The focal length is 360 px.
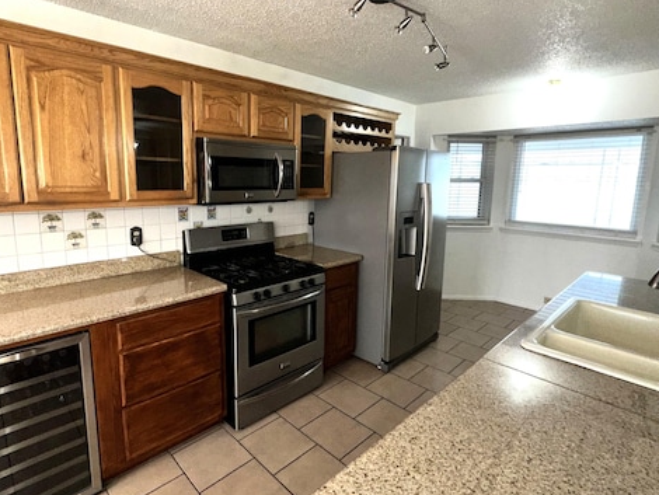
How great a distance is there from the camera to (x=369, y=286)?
296cm

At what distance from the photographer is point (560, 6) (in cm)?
186

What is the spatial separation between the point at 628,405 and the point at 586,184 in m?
3.64

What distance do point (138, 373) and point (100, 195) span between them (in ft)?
3.07

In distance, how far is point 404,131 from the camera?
4.27m

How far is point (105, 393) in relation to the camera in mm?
1644

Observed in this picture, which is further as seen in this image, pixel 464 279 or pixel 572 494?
pixel 464 279

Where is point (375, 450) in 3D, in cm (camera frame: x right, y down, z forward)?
(10, 47, 88)

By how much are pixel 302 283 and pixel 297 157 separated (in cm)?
97

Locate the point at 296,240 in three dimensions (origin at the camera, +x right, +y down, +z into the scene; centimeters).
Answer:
(-32, -7, 325)

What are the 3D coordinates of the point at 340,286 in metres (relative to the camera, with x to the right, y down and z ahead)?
(0.06, 0.30, 2.84)

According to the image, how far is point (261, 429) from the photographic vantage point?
7.32 ft

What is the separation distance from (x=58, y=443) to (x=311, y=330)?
151 centimetres

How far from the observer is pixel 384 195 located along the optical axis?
2.76 metres

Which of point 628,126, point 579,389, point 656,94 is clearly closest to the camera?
point 579,389

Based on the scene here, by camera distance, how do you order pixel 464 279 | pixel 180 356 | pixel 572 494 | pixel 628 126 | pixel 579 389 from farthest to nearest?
pixel 464 279 → pixel 628 126 → pixel 180 356 → pixel 579 389 → pixel 572 494

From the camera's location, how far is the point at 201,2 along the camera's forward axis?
1.71 metres

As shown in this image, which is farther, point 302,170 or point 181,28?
point 302,170

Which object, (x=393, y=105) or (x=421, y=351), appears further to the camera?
(x=393, y=105)

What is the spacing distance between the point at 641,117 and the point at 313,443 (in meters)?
3.53

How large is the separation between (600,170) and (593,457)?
3946 mm

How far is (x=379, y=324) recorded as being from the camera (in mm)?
2967

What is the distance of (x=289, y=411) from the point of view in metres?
2.42
